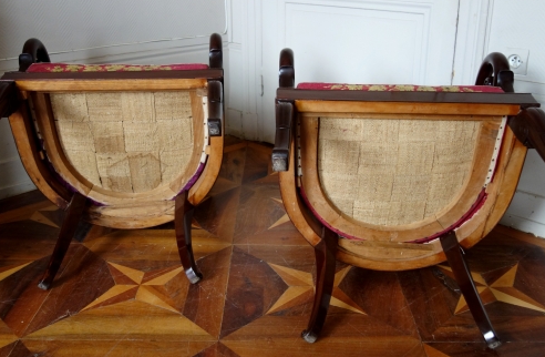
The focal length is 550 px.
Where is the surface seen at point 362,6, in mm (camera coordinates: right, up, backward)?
(388, 741, -2370)

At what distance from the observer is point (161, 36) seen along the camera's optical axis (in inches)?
108

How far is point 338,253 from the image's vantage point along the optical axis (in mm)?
1692

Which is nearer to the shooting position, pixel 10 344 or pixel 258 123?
pixel 10 344

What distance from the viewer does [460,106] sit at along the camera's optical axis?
1.34 meters

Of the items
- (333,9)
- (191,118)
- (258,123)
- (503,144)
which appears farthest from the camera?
(258,123)

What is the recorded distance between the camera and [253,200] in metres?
2.43

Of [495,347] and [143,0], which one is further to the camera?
[143,0]

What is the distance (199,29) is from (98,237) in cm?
129

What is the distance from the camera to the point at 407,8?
2.25 metres

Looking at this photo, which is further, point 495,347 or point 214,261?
point 214,261

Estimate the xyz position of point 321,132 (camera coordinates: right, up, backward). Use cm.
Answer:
(13, 12, -144)

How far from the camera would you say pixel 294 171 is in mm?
1497

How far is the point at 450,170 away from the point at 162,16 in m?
1.78

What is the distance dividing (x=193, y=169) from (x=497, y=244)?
3.92ft

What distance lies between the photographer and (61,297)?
5.86ft

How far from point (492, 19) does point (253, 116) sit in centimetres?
137

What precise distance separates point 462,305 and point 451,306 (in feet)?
0.12

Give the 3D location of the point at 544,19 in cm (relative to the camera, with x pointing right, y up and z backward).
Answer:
(95, 56, -192)

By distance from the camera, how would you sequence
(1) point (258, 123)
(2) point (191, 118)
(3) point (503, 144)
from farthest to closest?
(1) point (258, 123) > (2) point (191, 118) > (3) point (503, 144)

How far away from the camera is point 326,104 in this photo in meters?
1.36

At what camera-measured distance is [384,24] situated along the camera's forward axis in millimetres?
2340

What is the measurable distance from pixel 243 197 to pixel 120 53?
91 cm
